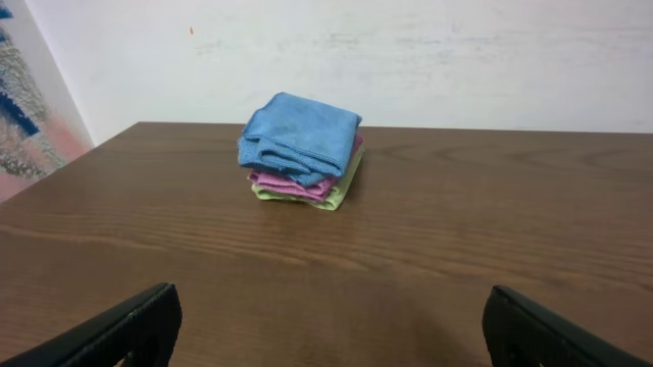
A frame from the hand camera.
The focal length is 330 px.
Question: How far off is point [345, 212] from whoever took this picture?
Answer: 0.401 m

Question: Need depth of point [506, 186] from the camera.
Answer: 0.432 m

Question: I'd like the distance from the camera to point [383, 310].
Answer: 0.282 m

Question: What's the camera depth reading for point [617, 337]?
Answer: 0.250 m

Question: How far away from the viewer does point [144, 300] sit?
Answer: 0.080 m

